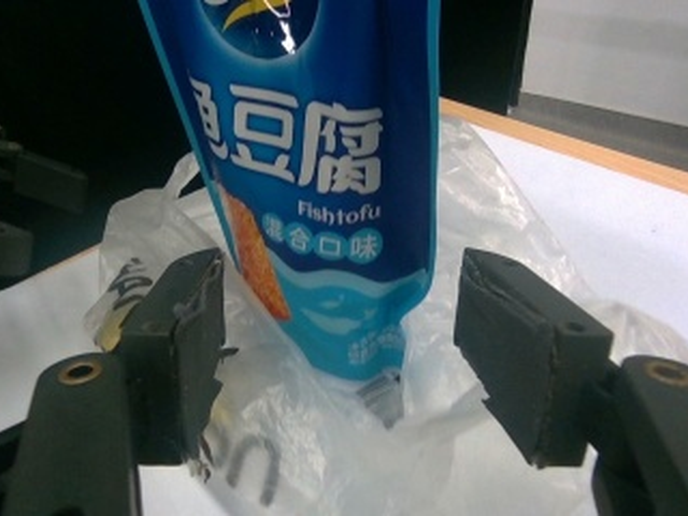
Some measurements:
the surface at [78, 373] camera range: 6.4cm.
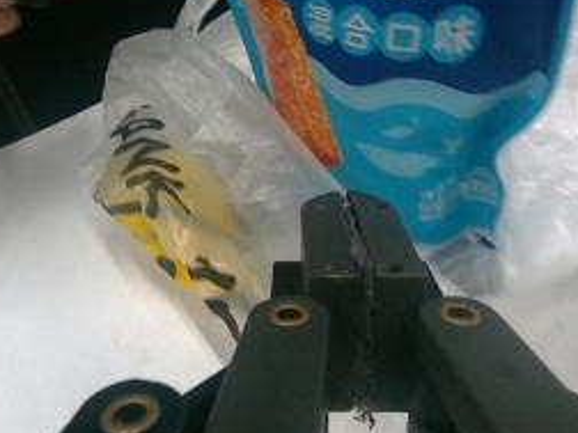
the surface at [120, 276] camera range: 24.5cm.
